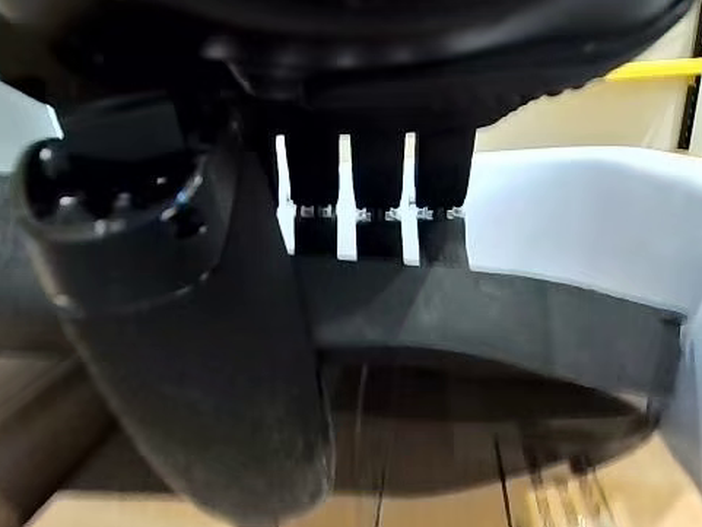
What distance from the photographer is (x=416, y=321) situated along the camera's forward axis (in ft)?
0.271

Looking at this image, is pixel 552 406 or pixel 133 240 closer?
pixel 133 240

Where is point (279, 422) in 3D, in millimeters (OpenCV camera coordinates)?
(-11, 24, 66)

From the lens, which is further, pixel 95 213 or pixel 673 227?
pixel 673 227

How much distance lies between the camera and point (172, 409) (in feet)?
0.201

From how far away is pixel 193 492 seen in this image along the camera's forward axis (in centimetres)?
7.2

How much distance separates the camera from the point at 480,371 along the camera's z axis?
8.7 cm

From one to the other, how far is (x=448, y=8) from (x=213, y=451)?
0.066 metres

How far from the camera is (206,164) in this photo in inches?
2.09

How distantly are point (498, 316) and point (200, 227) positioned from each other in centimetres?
5.9

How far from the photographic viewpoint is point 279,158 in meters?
0.099

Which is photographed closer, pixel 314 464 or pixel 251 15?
pixel 251 15

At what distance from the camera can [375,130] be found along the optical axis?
7.9 centimetres

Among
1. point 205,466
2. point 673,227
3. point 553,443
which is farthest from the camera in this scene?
point 673,227

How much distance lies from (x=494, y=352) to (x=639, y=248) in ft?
0.353

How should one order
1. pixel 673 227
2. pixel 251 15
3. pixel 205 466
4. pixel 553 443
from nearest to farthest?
pixel 251 15
pixel 205 466
pixel 553 443
pixel 673 227

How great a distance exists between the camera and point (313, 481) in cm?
7.4

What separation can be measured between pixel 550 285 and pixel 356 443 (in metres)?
0.061

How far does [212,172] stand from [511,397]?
91 millimetres

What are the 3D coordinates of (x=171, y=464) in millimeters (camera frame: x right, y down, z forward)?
(-28, 31, 67)

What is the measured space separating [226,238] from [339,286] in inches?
1.07

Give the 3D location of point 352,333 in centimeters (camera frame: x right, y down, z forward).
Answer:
(0.0, 1.2, 7.7)

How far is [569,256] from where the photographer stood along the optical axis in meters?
0.168
